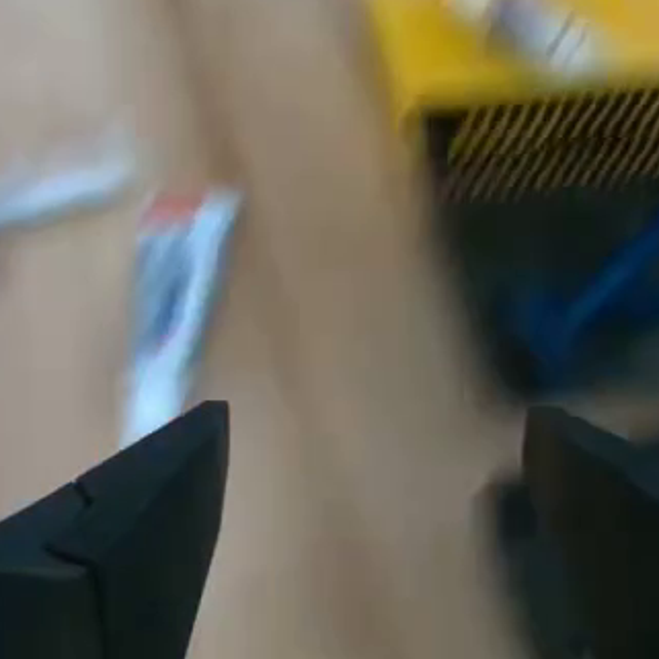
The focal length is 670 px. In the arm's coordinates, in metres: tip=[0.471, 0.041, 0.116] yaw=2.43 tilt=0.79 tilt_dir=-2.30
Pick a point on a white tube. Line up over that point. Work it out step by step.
White tube: at (508, 13)
Spot straight below the gripper: (349, 525)
Gap right in the image ~ 0.070 m
Gap up in the image ~ 0.212 m
Image right, in the arm's axes = (cos(yaw), sin(yaw)) = (cos(2.43), sin(2.43)) = (-0.757, 0.653)
Image up, in the arm's axes = (-sin(yaw), cos(yaw)) = (-0.653, -0.757)
Move = gap right * image right + gap up * image up = 0.070 * (-0.757, 0.653) + 0.212 * (-0.653, -0.757) = (-0.191, -0.115) m
Target = tip + move = (0.471, 0.041) + (-0.191, -0.115) = (0.280, -0.074) m
Distance to move = sqrt((-0.191)**2 + (-0.115)**2) = 0.223 m
Lined up already (within 0.02 m)? 0.223 >= 0.02, so no
